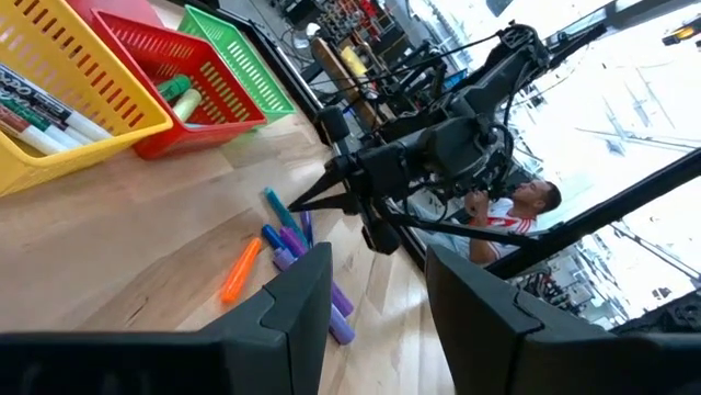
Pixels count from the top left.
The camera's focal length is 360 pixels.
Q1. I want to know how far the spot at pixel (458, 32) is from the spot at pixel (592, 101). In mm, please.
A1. roughly 1698 millimetres

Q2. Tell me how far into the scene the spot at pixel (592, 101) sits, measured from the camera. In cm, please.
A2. roughly 378.5 centimetres

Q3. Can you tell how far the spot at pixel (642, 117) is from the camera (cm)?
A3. roughly 358.3 centimetres

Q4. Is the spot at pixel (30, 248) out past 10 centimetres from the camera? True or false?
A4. true

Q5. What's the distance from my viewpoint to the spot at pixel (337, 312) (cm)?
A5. roughly 37.2 centimetres

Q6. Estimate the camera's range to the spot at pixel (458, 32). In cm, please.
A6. roughly 429.1 centimetres

